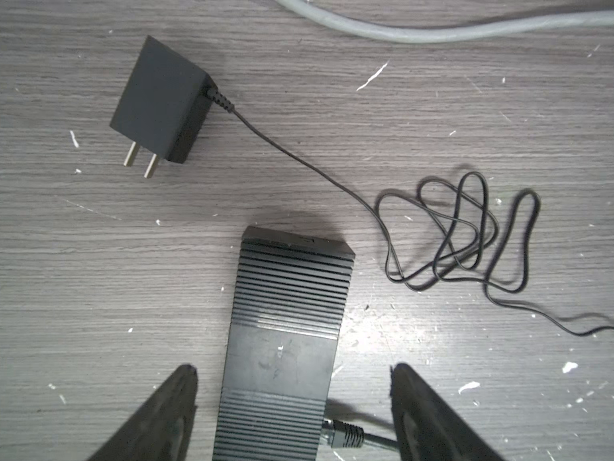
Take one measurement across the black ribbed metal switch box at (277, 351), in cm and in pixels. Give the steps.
Physical span: about 6.4 cm
Opposite edges: (228, 344), (333, 360)
Span in the image = sqrt((333 - 228)^2 + (360 - 344)^2) = 106 px
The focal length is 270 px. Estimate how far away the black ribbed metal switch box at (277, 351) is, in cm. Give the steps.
Depth = focal length * physical span / span in the image = 270 * 6.4 / 106 = 16.3 cm
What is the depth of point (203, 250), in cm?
17.6
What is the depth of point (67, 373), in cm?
18.5
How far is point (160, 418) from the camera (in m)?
0.071
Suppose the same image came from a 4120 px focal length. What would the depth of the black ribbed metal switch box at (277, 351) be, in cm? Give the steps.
Depth = focal length * physical span / span in the image = 4120 * 6.4 / 106 = 248.8 cm
